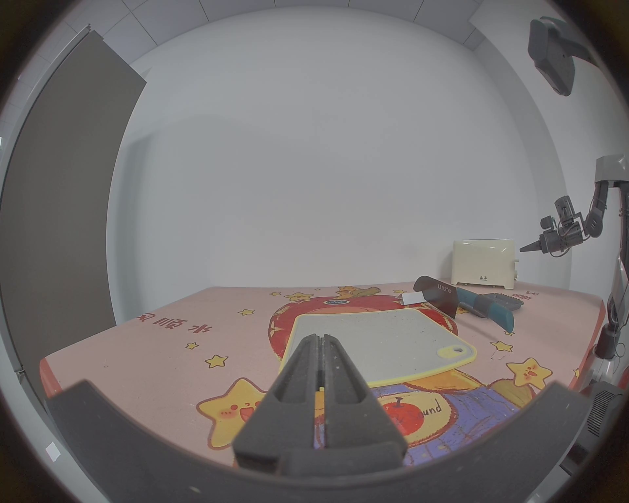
* **the spot at 266,275 distance from lens (millimetres):** 592
* **nearer item, the cutting board @ 372,341 vs the spot at 200,269:** cutting board @ 372,341
* **less depth (the spot at 213,209 vs the spot at 389,376):** spot at 389,376
* **the spot at 408,121 depth from viewpoint (millimetres):** 595
* **camera depth of the spot at 366,335 (millimetres):** 249
* **the spot at 266,275 to the cutting board @ 372,341 dist (millimetres):** 450
* **camera-to-spot at 235,339 distance (millimetres):** 240
* **distance from the spot at 235,339 to the spot at 408,121 (millimetres):** 972
